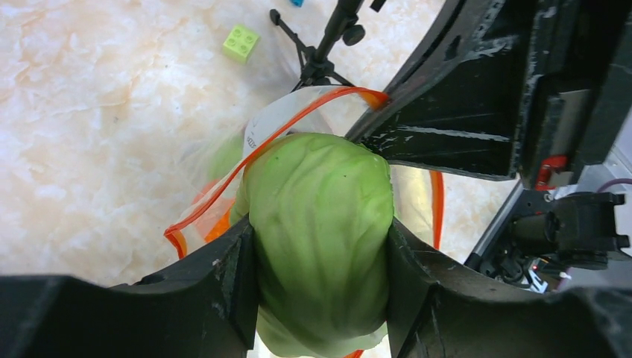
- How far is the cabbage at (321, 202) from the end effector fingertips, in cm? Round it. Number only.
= 4
